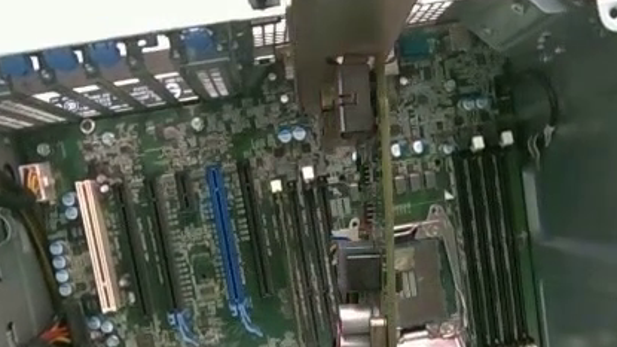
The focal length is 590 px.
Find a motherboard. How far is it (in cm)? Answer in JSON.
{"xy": [201, 218], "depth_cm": 39.0}
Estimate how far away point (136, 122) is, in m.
0.381
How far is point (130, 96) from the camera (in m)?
0.327
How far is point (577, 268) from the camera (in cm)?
34.9
